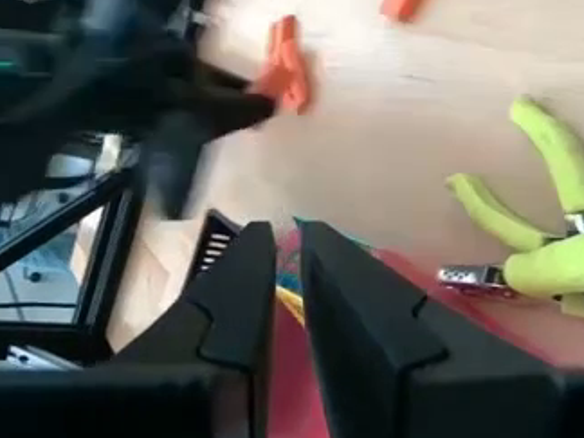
Prompt: Ignoring left-right and up-down, how far ahead of the fingers along the gripper's axis is the yellow-green handle seen at <557, 145>?
Response: 0.161 m

Prompt: The yellow-green handle seen at <557, 145> sits on which side of the fingers, left or right?
Response: Right

